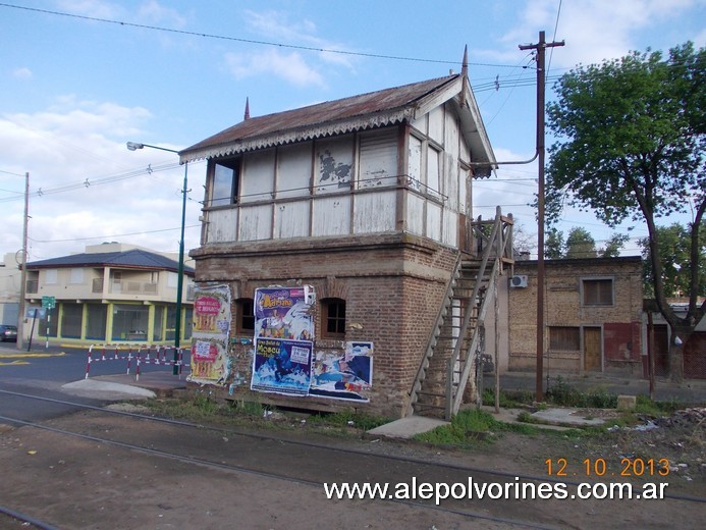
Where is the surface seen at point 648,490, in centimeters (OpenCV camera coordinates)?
(361, 276, 684)

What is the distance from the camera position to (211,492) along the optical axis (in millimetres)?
6684

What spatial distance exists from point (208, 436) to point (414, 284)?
4889 mm

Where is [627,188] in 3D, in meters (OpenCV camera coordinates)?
(11.59, -3.25, 23.66)

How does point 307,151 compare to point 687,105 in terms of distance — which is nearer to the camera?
point 307,151

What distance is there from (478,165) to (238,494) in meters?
11.0

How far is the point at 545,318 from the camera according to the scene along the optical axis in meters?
27.6

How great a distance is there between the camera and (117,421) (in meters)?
11.3

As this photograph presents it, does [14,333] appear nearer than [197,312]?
No

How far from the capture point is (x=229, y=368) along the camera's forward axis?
13.3 meters

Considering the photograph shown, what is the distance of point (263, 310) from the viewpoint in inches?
507

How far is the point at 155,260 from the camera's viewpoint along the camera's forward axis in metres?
44.4

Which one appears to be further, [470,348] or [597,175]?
[597,175]

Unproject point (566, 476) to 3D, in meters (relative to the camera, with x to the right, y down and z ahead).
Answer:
(2.90, 2.87, 7.58)

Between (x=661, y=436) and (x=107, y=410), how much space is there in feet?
36.6

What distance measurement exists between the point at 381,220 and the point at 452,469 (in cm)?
530

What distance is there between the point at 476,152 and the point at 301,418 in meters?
8.38

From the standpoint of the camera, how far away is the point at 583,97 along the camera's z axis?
72.2 feet

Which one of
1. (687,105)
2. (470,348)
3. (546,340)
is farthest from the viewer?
(546,340)

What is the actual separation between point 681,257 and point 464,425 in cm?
2789

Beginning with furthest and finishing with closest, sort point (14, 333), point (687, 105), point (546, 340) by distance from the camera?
point (14, 333)
point (546, 340)
point (687, 105)

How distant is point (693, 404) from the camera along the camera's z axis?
14.1 meters

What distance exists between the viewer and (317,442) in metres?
9.46
